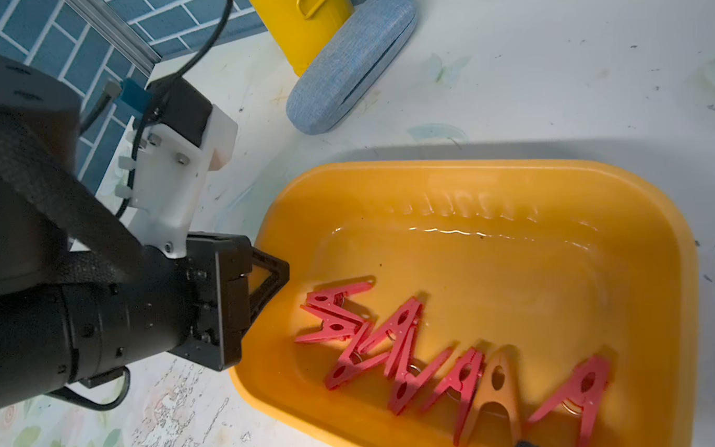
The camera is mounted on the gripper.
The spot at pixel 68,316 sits fourteen centimetres from the camera.
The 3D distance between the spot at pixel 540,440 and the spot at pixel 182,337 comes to twenty-one centimetres.
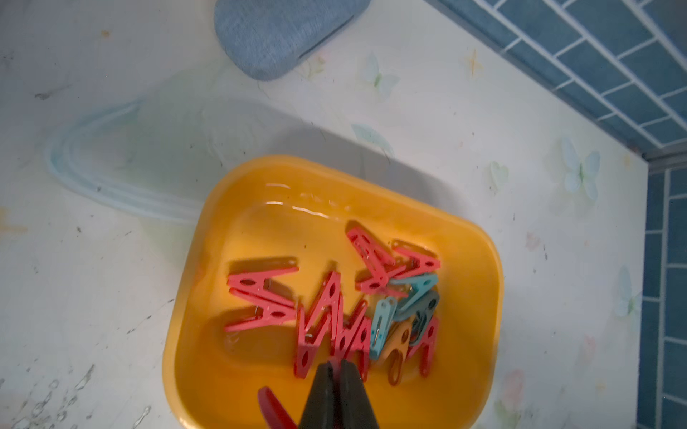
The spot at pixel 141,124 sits eighteen centimetres from the camera.
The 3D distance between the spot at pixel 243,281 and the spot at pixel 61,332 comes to twelve centimetres.
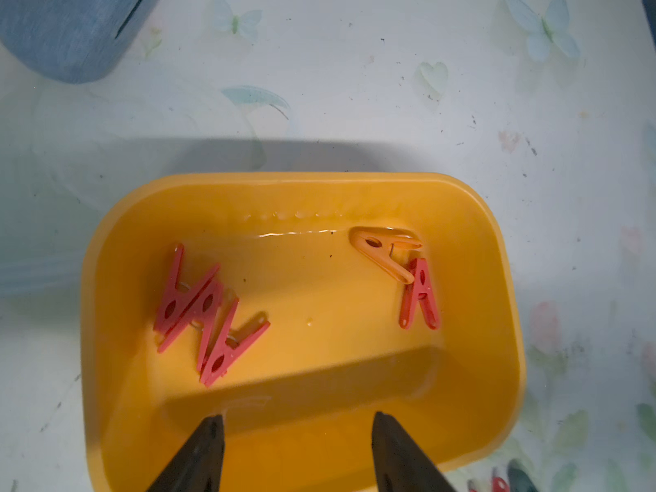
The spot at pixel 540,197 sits thirty-two centimetres from the camera.
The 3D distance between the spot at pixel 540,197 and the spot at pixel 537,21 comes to twenty-one centimetres.
